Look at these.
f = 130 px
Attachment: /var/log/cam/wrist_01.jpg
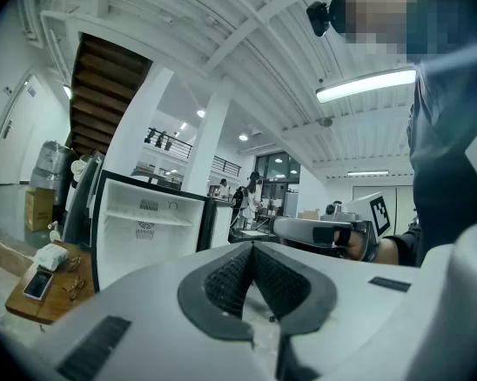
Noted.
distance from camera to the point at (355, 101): 4 ft
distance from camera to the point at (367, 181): 12 ft
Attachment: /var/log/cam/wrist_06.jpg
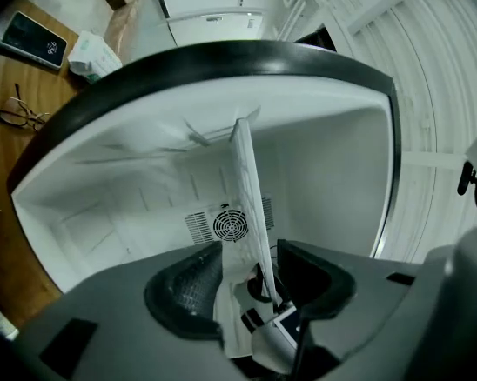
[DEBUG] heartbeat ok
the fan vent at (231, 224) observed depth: 1 ft
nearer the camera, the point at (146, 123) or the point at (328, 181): the point at (146, 123)
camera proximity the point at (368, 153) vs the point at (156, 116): the point at (156, 116)
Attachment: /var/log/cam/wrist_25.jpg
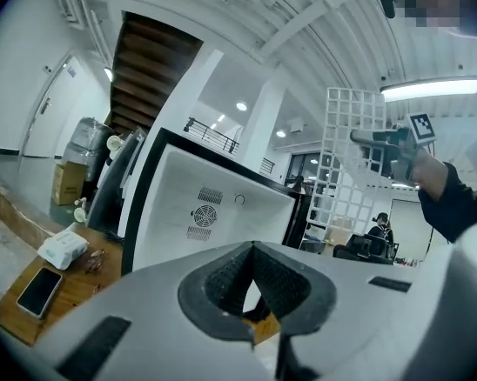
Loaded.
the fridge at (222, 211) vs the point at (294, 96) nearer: the fridge at (222, 211)
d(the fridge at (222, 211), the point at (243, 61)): 6 ft
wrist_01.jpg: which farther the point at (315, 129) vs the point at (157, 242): the point at (315, 129)
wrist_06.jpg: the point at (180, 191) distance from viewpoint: 1 ft
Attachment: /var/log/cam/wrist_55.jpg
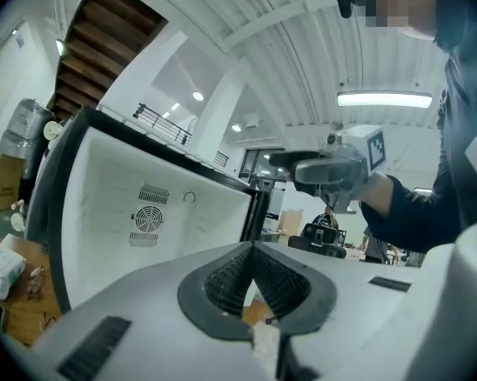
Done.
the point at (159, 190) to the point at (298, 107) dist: 8 ft
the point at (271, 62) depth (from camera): 4 ft
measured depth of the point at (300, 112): 6 ft
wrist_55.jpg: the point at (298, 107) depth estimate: 6 ft
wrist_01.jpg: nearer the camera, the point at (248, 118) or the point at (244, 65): the point at (244, 65)
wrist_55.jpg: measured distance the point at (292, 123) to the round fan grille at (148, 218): 9 ft
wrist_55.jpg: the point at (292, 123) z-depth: 8 ft
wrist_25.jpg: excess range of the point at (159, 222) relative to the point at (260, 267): 1 ft
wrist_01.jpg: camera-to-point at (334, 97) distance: 4 ft
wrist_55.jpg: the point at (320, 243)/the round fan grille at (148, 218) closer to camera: the round fan grille at (148, 218)
